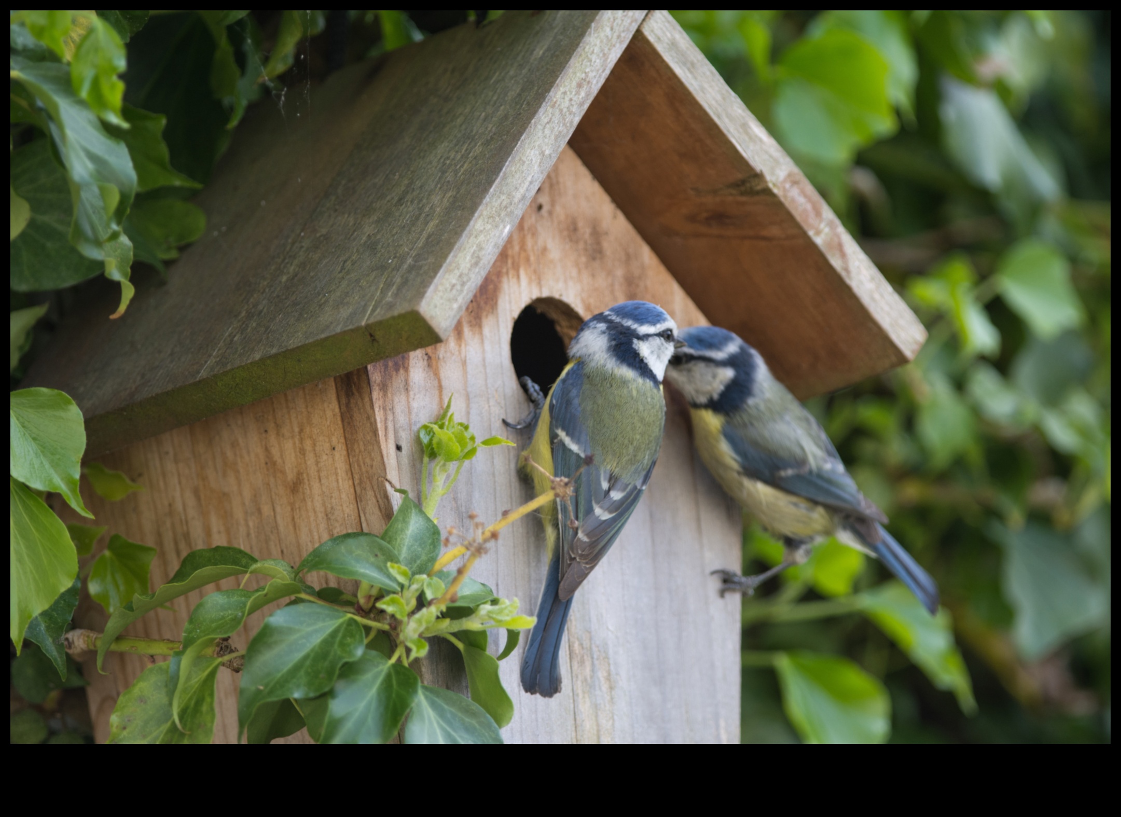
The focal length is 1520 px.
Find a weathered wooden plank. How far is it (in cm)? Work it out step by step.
Location: (344, 226)
Edges: (84, 415), (636, 11)
Apparent size = sqrt((636 - 84)**2 + (415 - 11)**2) = 684 px
Real size ~ 19.5 cm
Depth = focal length * real size / apparent size = 1520 * 19.5 / 684 = 43.3 cm
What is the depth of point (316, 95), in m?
0.527
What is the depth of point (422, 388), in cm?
41.8
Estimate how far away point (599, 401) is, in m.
0.458
